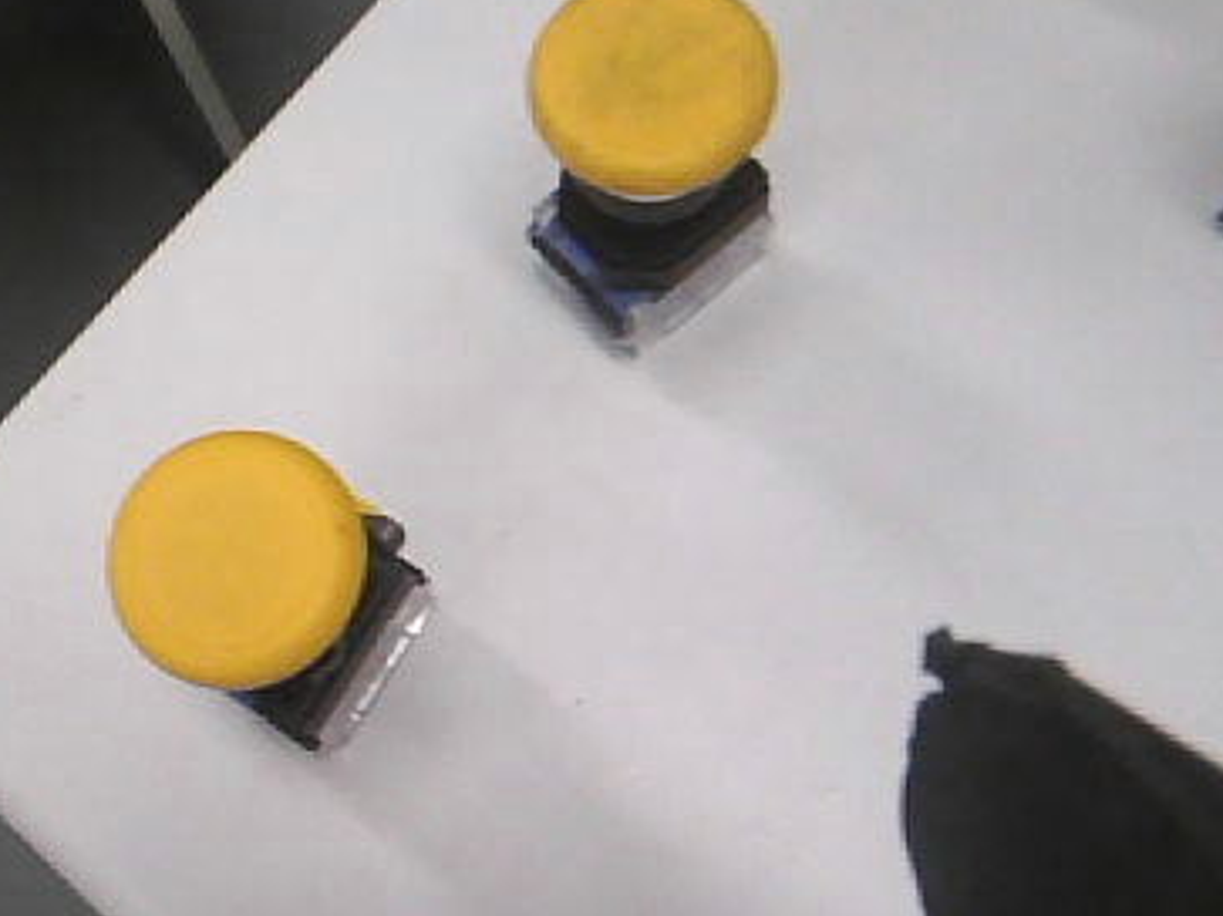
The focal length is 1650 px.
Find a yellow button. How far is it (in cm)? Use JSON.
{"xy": [651, 69], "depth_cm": 25.4}
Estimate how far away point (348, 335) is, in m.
0.329
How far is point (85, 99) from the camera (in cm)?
121.2
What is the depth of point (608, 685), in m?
0.300
